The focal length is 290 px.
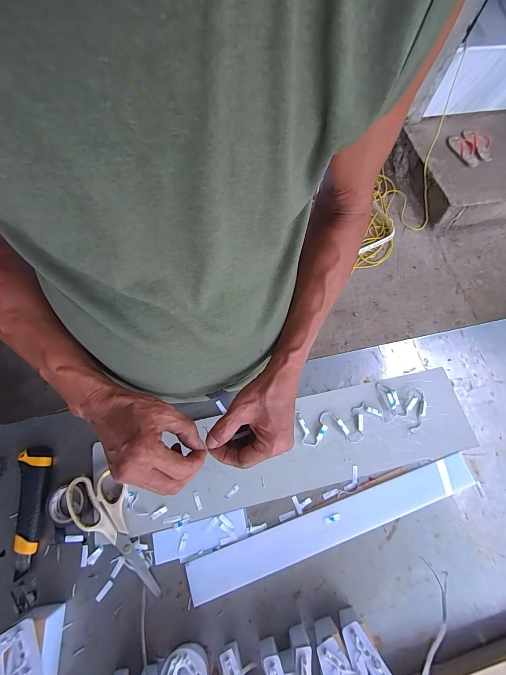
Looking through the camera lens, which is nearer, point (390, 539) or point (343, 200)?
point (343, 200)

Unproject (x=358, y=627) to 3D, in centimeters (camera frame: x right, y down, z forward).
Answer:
(12.9, 35.5, 35.2)

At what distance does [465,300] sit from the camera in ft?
4.84

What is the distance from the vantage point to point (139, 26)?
0.12m

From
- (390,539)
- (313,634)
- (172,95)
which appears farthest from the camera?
(390,539)

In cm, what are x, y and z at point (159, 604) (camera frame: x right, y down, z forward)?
(-12.6, 36.0, 38.7)

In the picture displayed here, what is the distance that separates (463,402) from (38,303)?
0.65 m

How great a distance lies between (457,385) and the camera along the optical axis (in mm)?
513

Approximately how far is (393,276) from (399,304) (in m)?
0.16

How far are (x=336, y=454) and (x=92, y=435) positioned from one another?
1.293 feet

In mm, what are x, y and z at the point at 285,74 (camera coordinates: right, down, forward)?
(17, -138, 151)

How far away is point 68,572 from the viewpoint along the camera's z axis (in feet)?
1.29

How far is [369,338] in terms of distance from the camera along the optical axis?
1356 millimetres

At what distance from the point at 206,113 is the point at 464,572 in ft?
2.04

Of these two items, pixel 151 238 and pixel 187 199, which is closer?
pixel 187 199

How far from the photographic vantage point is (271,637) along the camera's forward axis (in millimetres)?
376

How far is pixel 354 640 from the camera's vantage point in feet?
1.14

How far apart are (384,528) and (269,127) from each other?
520 millimetres

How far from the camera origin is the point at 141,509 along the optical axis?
42.2 cm

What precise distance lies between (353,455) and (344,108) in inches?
17.55

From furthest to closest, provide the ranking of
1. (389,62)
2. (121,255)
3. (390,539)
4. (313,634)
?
(390,539)
(313,634)
(121,255)
(389,62)

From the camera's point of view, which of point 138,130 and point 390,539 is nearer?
point 138,130

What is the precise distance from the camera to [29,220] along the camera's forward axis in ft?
0.62
